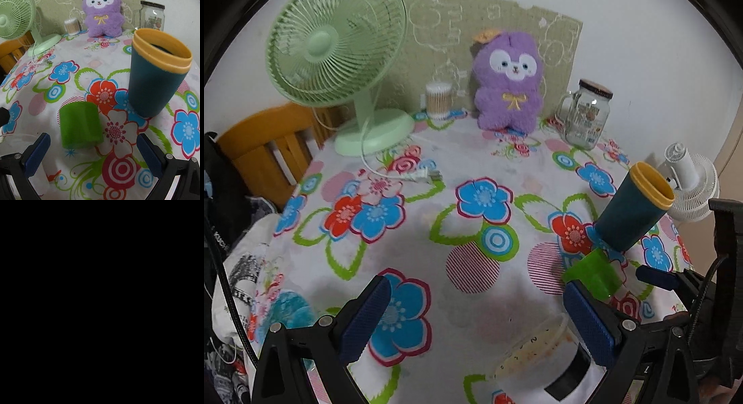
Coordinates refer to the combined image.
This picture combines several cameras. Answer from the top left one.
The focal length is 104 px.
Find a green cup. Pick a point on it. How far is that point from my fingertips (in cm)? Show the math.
Where the fingertips would meet: pixel (94, 133), depth ≈ 12.9 cm
Green cup: pixel (79, 124), depth ≈ 10.7 cm
Forward = object depth - fingertip depth = 10.7 - 12.9 = -2.2 cm
Right of the fingertips ≈ -1.5 cm
Down from the fingertips ≈ -1.6 cm
Total distance = √(forward² + right² + down²) = √((-2.2)² + (-1.5)² + (-1.6)²) = 3.1 cm
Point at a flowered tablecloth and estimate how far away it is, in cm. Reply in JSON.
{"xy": [77, 57], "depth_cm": 25.5}
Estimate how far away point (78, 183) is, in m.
0.11
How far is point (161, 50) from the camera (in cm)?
9.1
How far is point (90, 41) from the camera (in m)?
0.30
